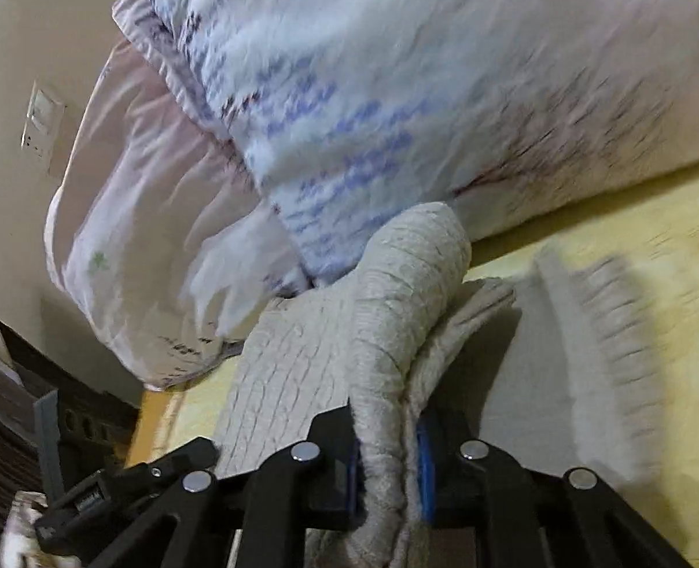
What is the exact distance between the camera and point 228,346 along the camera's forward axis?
41.2cm

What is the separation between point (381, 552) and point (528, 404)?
84mm

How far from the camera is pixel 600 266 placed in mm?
121

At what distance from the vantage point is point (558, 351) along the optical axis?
0.120 metres

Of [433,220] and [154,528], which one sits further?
[433,220]

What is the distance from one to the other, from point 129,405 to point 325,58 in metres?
1.135

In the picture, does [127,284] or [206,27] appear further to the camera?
[127,284]

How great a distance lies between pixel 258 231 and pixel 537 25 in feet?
0.863

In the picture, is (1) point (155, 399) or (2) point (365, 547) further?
(1) point (155, 399)

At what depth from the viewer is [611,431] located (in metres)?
0.088

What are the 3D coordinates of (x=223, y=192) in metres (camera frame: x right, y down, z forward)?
(-0.113, -0.081, 0.295)

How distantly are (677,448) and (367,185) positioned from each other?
0.210 meters

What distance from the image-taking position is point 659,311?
0.120 metres

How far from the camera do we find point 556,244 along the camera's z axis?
19.1 cm

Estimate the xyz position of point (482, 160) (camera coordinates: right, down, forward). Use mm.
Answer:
(68, -66, 170)

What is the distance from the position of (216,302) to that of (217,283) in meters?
0.023

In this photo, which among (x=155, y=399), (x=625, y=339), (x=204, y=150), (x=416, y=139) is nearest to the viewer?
(x=625, y=339)

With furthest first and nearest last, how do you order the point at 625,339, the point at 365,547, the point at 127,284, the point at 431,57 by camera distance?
the point at 127,284
the point at 431,57
the point at 625,339
the point at 365,547

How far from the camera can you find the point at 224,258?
319 mm

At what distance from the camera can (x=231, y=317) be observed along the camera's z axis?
1.121 feet

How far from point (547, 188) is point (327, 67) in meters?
0.140

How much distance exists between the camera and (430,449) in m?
0.079

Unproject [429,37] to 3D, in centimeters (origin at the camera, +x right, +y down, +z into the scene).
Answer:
(3.5, -12.1, 14.0)
